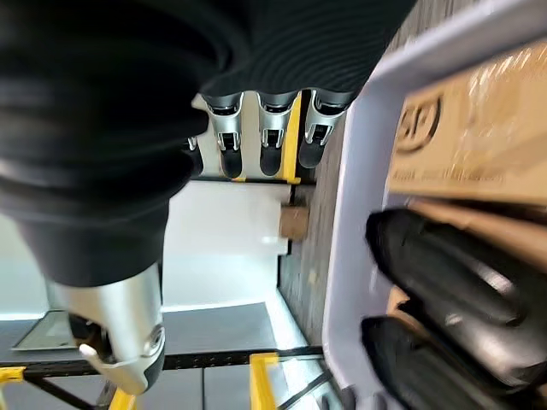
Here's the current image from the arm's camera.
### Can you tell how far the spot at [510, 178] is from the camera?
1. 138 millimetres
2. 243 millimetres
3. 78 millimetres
2. 243 millimetres

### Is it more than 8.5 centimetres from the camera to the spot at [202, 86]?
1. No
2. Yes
1. No

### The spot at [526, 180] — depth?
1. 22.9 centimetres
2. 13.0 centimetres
1. 22.9 centimetres

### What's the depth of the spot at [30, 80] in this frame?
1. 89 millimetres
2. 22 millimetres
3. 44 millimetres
3. 44 millimetres

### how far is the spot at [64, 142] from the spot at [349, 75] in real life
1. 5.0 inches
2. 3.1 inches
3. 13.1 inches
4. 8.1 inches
2. 3.1 inches

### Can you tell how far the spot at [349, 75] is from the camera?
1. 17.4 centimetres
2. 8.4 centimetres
2. 8.4 centimetres

